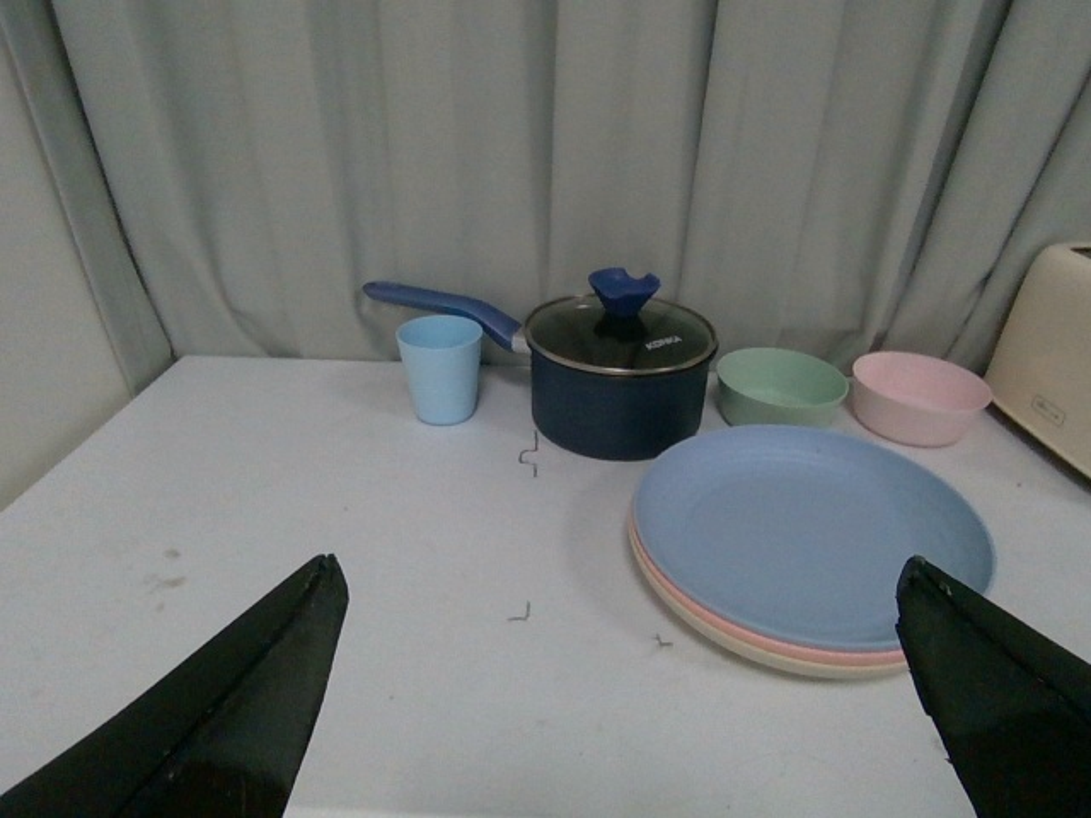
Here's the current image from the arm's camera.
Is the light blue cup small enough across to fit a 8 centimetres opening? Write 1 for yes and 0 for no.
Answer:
1
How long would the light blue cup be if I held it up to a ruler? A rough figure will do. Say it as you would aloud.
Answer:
ten centimetres
